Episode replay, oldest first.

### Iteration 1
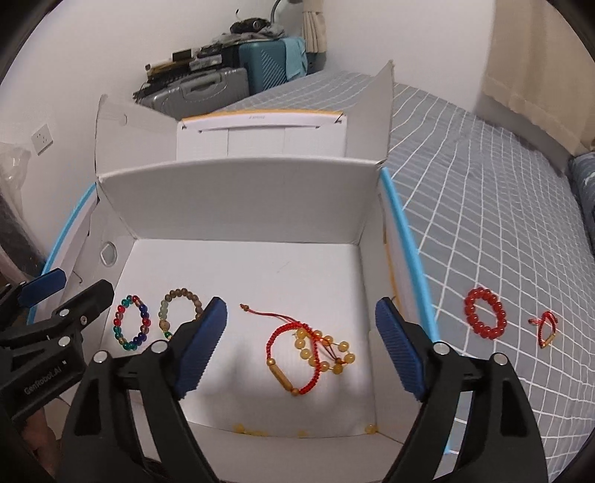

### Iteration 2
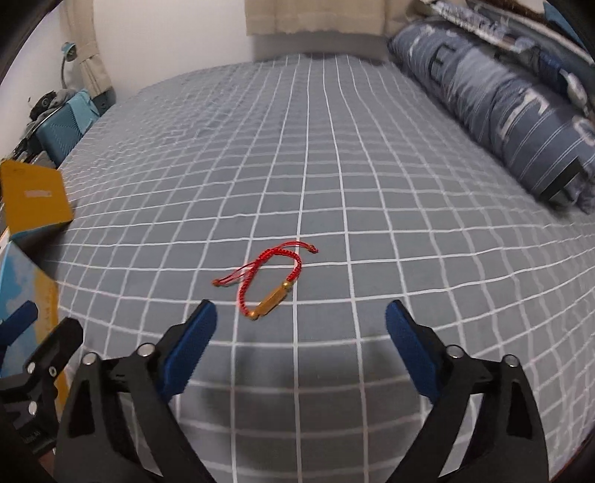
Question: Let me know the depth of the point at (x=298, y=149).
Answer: 36.5 centimetres

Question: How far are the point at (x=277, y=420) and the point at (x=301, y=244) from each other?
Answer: 16.3 centimetres

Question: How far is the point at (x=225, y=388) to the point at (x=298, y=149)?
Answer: 35.2 centimetres

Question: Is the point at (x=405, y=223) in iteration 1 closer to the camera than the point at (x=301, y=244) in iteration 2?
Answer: Yes

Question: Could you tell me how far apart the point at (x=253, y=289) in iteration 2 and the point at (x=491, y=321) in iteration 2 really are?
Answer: 23.7 centimetres

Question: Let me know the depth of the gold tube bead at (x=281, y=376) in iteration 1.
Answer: 18.7 centimetres

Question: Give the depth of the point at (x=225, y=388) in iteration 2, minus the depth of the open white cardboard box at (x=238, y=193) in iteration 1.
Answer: -8.0 centimetres

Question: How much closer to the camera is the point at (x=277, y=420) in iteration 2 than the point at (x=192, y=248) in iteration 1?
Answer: 14.4 centimetres

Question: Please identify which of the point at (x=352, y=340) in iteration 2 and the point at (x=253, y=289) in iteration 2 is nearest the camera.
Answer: The point at (x=352, y=340) in iteration 2

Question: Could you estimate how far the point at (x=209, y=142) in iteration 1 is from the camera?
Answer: 39.4 centimetres

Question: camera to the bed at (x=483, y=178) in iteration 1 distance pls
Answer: 46.2 centimetres

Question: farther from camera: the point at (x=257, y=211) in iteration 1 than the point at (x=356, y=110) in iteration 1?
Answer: No

